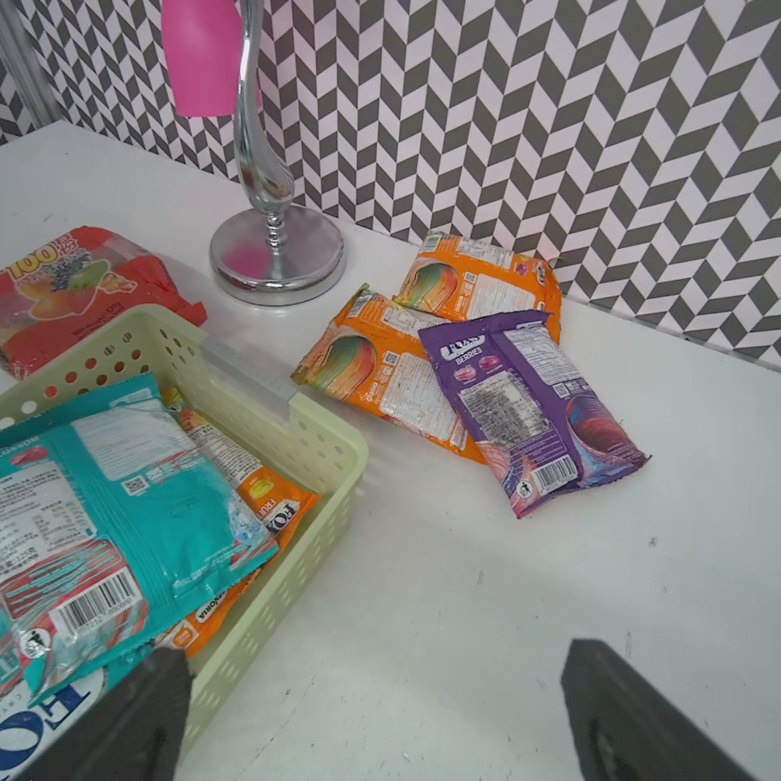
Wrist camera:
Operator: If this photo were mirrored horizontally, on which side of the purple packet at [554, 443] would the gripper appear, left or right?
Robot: right
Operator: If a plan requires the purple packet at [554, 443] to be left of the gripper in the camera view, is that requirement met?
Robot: no
